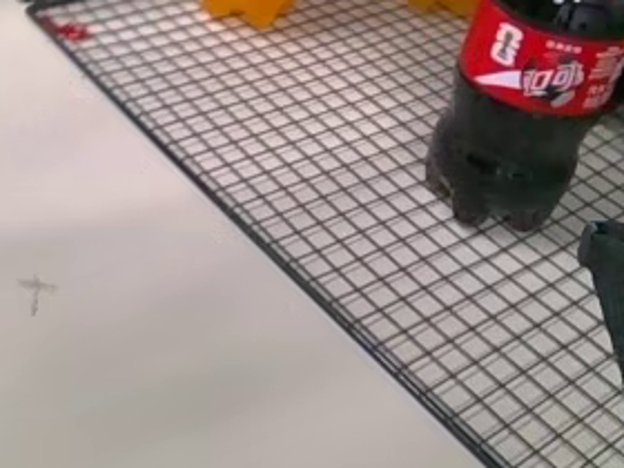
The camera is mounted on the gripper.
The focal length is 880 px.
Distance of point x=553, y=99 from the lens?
about 0.353 m

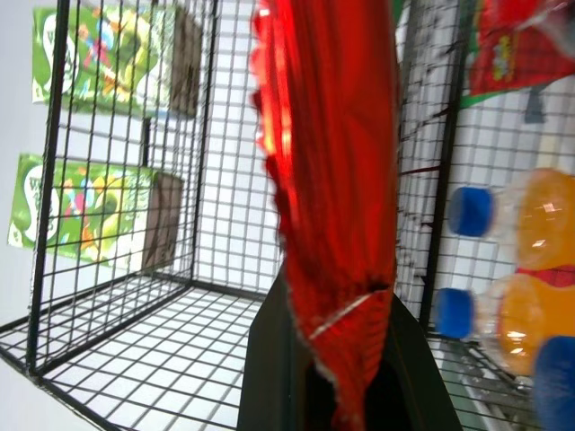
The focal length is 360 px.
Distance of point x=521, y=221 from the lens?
about 0.198 m

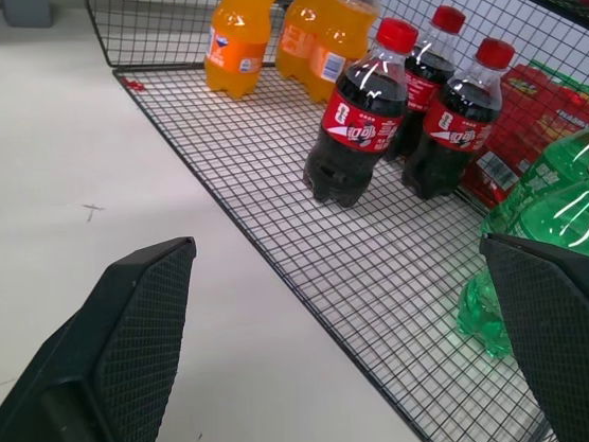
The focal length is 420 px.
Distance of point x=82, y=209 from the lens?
about 0.294 m

